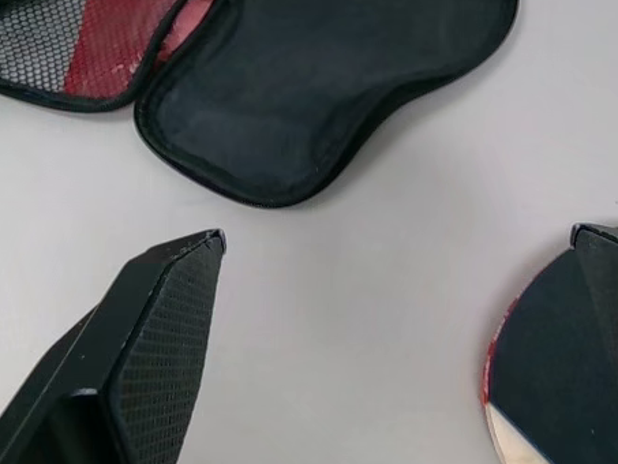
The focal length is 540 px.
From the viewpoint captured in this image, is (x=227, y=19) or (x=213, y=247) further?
(x=227, y=19)

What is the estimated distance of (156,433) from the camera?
74mm

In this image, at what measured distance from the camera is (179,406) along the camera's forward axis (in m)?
0.083

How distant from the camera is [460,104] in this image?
30.2 cm

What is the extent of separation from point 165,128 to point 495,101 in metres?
0.186

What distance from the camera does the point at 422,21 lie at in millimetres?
319

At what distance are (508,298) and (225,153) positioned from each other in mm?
159

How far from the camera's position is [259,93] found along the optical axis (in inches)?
11.48

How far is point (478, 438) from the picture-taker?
23.7 centimetres

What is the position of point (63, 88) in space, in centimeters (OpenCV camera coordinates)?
(-13.2, -7.7, 29.0)

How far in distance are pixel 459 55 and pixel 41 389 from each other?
302 millimetres

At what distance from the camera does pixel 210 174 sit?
0.272m

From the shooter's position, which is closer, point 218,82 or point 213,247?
point 213,247

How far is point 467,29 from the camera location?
0.319m

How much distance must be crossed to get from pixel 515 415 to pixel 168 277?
0.202m

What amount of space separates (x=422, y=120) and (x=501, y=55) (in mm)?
74

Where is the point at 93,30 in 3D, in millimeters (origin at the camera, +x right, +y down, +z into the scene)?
(-122, -114, 303)

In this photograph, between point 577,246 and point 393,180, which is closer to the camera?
point 577,246

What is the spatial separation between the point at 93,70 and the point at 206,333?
243 mm

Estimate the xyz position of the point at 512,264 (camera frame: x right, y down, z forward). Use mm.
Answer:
(103, 16, 267)

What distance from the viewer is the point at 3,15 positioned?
0.985 ft
